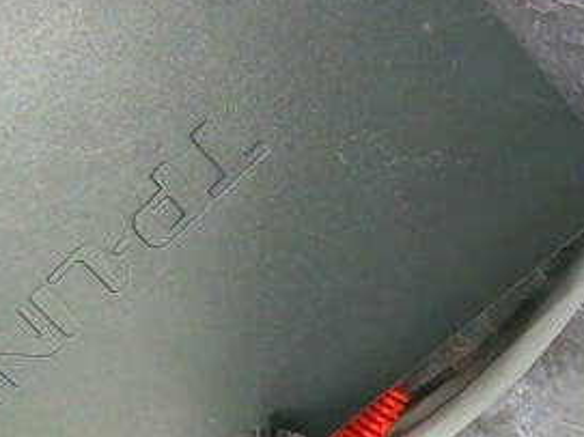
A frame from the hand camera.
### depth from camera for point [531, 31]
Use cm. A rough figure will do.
17 cm

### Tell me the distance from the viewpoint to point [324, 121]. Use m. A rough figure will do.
0.14 m

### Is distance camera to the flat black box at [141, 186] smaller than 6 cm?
No

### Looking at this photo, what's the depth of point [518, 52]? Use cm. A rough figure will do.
14 cm

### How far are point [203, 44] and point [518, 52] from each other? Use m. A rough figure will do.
0.05 m

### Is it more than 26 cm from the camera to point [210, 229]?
No

